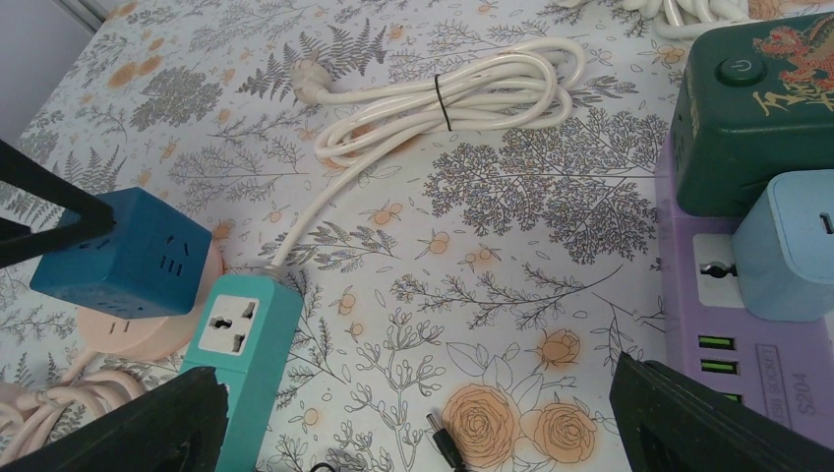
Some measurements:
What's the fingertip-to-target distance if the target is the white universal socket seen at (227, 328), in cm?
The fingertips are 19.1 cm from the white universal socket seen at (227, 328).
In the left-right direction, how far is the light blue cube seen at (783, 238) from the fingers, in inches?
It comes to 4.7 in right.
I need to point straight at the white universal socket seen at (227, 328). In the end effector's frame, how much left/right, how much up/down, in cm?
The sideways and vertical offset from the gripper's axis to the white universal socket seen at (227, 328) is 11.8 cm left and 8.2 cm down.
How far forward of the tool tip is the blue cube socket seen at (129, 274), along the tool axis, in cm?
About 11.2 cm along the axis.
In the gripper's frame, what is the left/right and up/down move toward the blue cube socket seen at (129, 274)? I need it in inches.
The sideways and vertical offset from the gripper's axis to the blue cube socket seen at (129, 274) is 6.1 in left and 1.5 in down.
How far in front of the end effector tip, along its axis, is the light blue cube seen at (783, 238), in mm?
I'd say 59 mm.
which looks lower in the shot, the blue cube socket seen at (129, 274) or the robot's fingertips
In the shot, the robot's fingertips appear lower than the blue cube socket seen at (129, 274).
